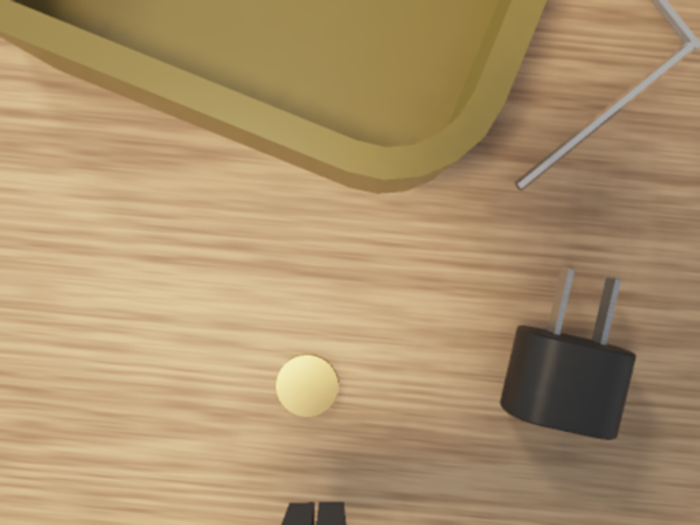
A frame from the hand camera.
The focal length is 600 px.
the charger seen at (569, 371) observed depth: 15.4 cm
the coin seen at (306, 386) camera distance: 17.5 cm
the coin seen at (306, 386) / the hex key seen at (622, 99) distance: 12.1 cm
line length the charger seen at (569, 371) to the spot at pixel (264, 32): 12.4 cm
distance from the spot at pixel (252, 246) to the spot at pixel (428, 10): 8.3 cm
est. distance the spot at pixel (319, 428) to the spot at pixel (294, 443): 0.9 cm
